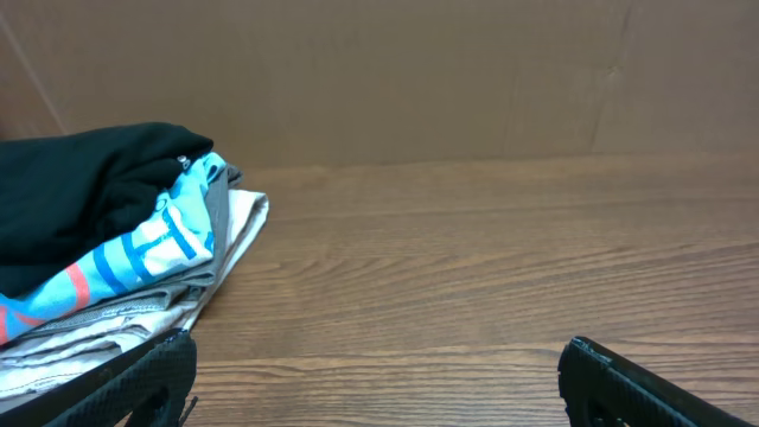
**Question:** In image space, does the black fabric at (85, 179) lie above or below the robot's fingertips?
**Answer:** above

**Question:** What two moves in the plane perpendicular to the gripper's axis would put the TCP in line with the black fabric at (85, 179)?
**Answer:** left 24.6 cm / down 4.1 cm

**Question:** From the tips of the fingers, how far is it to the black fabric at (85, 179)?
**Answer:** about 33.6 cm

